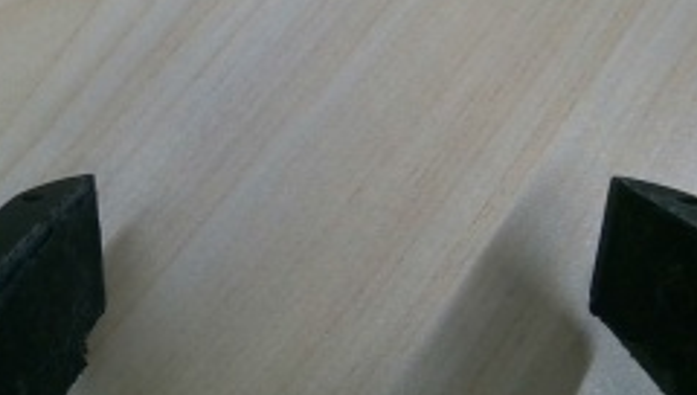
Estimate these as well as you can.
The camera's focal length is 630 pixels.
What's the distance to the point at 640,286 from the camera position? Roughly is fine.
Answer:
about 87mm
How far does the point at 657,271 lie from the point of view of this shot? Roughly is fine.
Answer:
about 84mm
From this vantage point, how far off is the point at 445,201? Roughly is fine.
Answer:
about 117mm
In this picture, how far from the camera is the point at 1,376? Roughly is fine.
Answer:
about 62mm
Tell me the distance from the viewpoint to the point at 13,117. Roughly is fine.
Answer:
about 110mm
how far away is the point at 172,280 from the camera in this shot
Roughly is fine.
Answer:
about 106mm
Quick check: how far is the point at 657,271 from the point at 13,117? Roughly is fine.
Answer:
about 107mm
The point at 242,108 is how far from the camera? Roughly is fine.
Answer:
about 117mm
